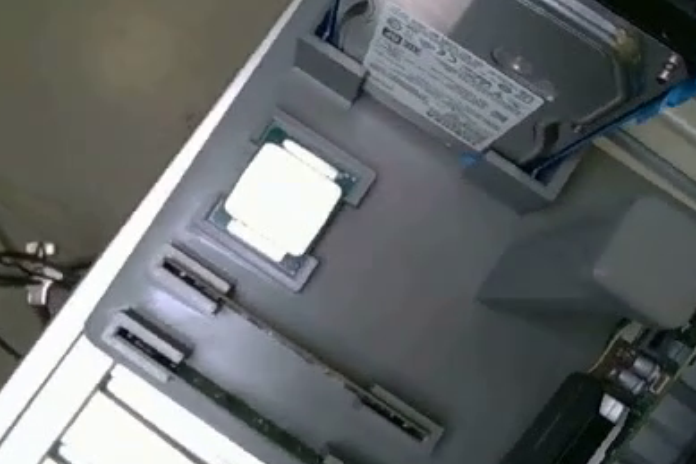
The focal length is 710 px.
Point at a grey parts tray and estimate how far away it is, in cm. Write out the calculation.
Position in the image: (362, 375)
Edge pixels: (261, 459), (460, 161)
Apparent size = sqrt((460 - 261)^2 + (459 - 161)^2) = 358 px
Actual size ≈ 16.6 cm
Depth = focal length * actual size / apparent size = 710 * 16.6 / 358 = 32.9 cm
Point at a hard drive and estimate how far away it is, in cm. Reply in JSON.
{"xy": [494, 52], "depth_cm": 22.3}
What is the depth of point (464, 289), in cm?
32.4
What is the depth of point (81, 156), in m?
1.18
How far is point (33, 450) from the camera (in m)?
0.33
